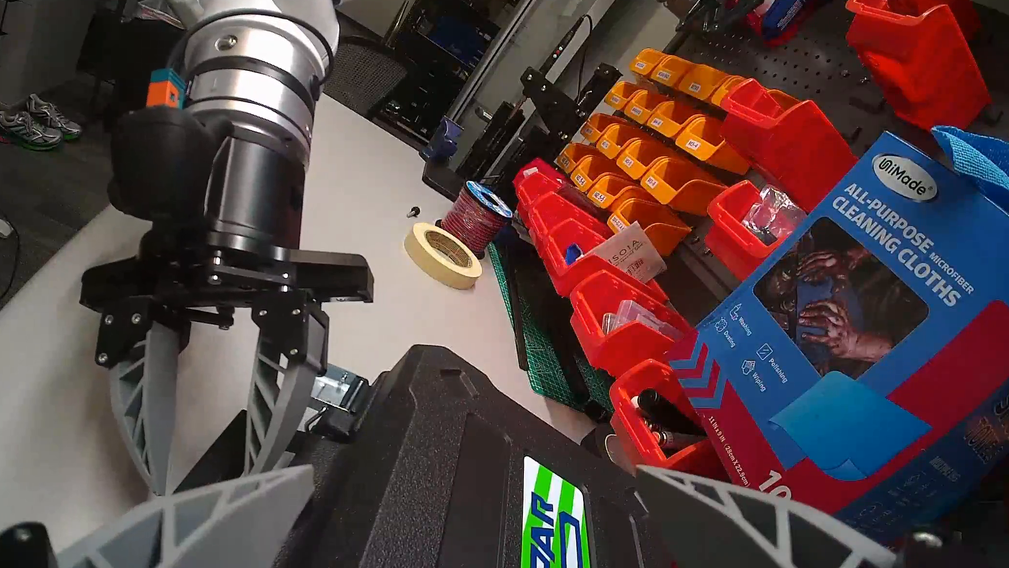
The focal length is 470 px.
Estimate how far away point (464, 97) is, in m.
2.29
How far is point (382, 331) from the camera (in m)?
0.47
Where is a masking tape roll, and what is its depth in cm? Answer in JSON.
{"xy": [438, 251], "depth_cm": 68.1}
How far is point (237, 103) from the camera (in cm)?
21.3
